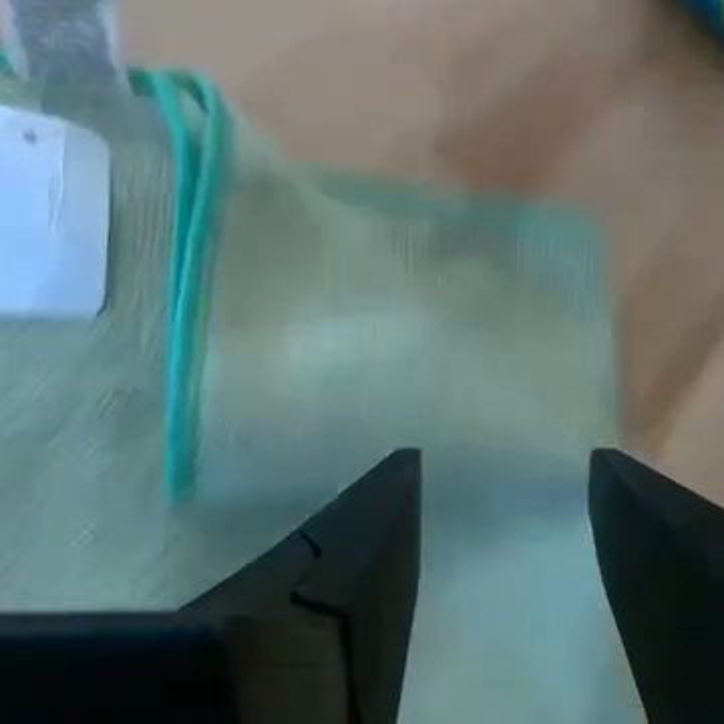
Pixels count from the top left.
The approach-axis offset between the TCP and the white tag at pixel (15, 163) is 7 centimeters.
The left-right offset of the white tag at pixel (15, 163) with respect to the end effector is 12 centimeters to the left.
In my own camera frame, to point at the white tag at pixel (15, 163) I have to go up.
